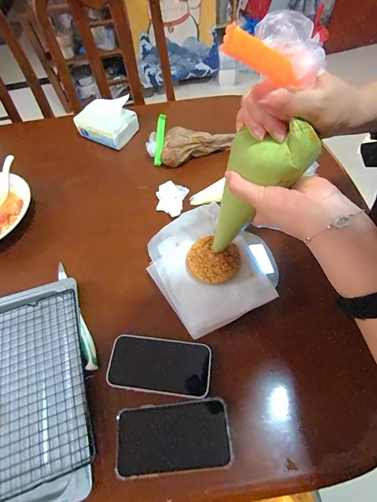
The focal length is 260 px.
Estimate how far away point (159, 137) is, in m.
0.578
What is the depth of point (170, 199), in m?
0.533
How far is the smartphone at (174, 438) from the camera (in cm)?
34.3
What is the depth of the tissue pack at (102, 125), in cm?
64.5
